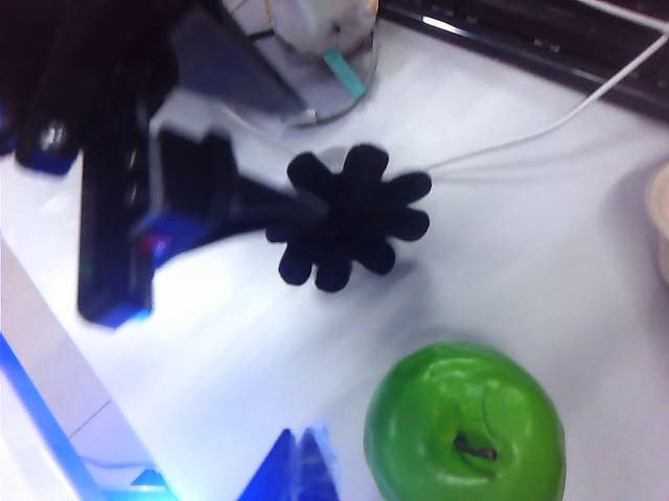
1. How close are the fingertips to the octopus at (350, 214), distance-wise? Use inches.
6.3 in
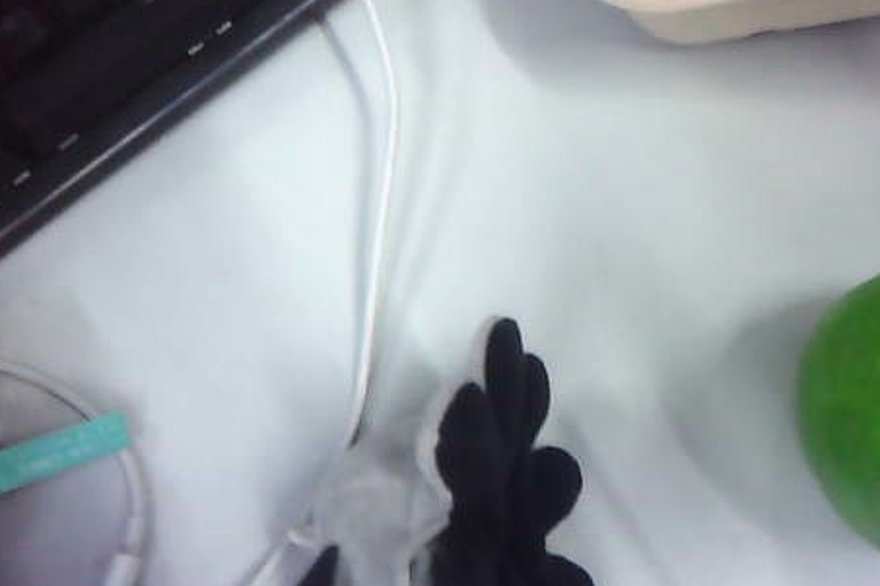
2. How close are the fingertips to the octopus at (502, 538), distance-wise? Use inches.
4.2 in
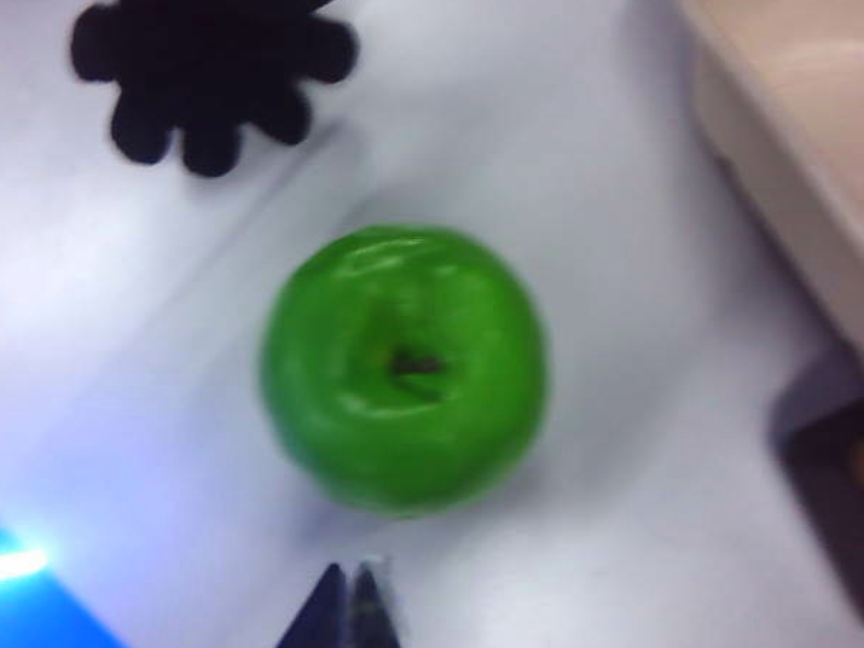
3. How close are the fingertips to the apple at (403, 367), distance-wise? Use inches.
2.9 in
